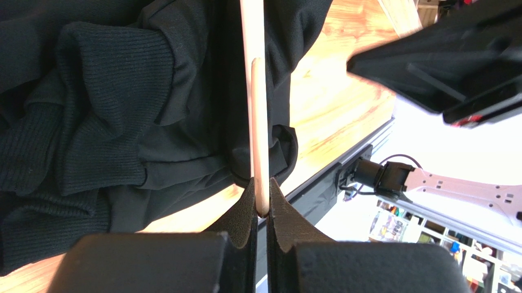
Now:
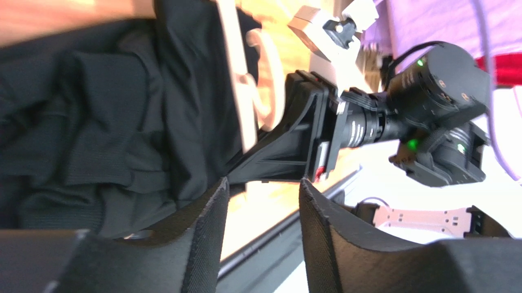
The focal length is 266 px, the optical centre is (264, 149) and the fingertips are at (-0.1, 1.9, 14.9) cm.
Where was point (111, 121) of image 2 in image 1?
[119, 120]
